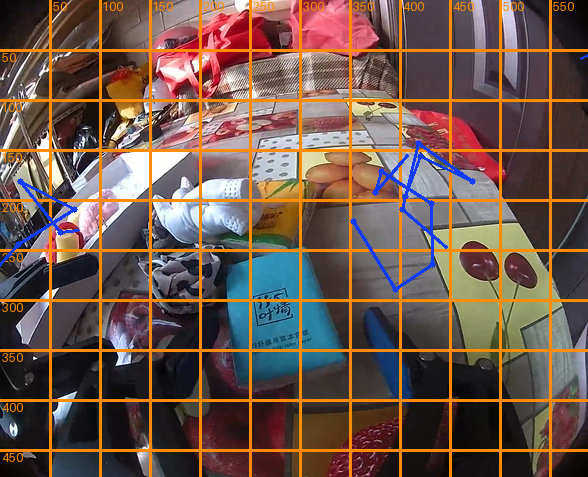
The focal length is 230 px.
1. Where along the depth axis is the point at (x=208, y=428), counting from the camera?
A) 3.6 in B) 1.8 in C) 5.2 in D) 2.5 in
A
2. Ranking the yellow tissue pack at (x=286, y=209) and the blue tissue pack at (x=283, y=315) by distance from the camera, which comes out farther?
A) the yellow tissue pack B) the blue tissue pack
A
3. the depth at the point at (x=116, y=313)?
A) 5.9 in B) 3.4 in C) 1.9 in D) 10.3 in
A
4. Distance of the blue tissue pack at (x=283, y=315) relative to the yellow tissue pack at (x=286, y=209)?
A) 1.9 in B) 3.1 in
B
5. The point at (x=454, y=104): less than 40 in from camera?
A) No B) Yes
B
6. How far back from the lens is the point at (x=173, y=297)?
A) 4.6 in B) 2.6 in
A
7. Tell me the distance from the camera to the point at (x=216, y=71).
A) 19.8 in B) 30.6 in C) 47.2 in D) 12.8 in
A
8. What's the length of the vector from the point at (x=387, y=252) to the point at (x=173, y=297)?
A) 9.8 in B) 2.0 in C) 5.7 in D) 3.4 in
C
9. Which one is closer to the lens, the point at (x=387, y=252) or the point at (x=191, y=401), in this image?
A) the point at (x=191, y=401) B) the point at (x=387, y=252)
A
